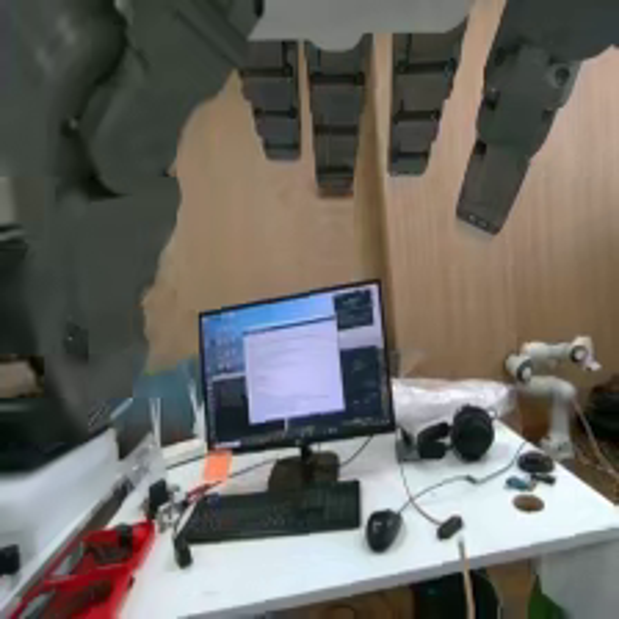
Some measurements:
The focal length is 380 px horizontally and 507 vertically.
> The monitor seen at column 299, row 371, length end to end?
52.9 centimeters
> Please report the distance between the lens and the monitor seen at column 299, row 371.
108.5 centimeters
